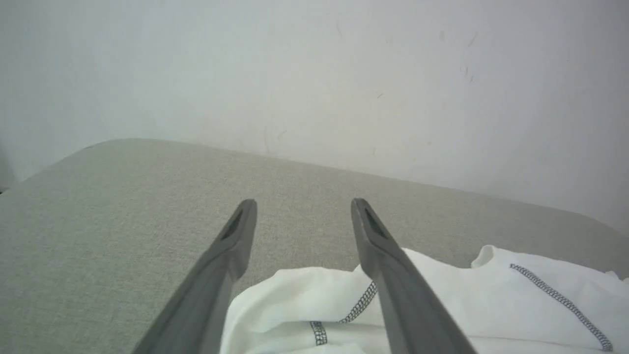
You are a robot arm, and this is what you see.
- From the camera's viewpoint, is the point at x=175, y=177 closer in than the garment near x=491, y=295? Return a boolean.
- False
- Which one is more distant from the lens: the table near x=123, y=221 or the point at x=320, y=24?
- The point at x=320, y=24.
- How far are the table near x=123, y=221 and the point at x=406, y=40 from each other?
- Roughly 0.534 m.
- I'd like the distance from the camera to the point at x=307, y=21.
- Roughly 0.454 m.
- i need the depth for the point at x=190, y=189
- Roughly 0.311 m.
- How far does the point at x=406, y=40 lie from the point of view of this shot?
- Roughly 0.463 m.
